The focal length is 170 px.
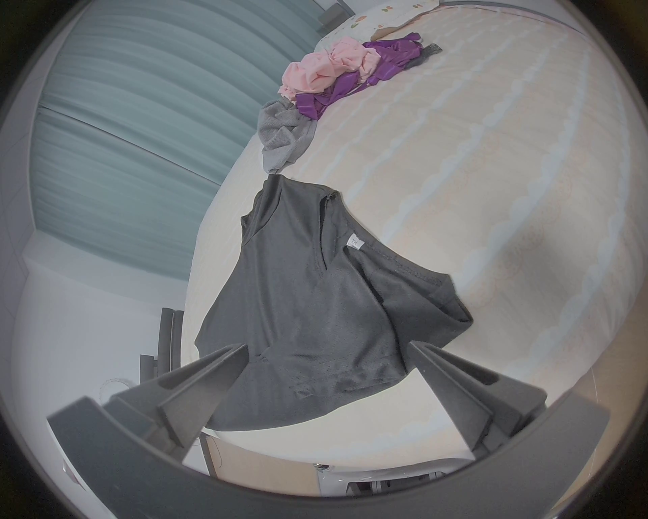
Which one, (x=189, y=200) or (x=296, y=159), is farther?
(x=189, y=200)

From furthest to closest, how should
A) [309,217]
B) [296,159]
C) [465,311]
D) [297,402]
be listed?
[296,159], [309,217], [297,402], [465,311]

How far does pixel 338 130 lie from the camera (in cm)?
27.4

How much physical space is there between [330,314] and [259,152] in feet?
2.326

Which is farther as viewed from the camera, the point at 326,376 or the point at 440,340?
the point at 326,376

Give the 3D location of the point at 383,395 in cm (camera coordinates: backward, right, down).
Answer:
(-11.9, 5.1, 11.3)

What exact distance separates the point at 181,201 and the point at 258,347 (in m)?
1.872

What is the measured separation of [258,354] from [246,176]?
614 millimetres

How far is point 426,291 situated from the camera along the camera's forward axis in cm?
11.9

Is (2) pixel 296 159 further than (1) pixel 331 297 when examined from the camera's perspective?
Yes

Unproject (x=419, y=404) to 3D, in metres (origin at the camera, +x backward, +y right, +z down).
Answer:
(-0.099, 0.073, 0.110)

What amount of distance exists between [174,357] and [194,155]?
2109 millimetres

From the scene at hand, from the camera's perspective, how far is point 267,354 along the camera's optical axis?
8.39 inches

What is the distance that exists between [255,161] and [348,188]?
54.8 centimetres

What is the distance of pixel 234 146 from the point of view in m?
1.213

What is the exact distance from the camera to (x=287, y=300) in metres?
0.227

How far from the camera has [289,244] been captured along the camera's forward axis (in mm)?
256

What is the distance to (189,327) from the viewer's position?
642 mm

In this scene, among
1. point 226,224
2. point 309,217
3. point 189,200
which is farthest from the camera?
point 189,200

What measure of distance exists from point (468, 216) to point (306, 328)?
18.5cm

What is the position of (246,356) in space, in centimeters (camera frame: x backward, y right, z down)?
(-8.6, -4.4, 5.4)

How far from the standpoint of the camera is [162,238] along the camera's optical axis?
1580mm

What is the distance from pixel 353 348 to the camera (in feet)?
0.452
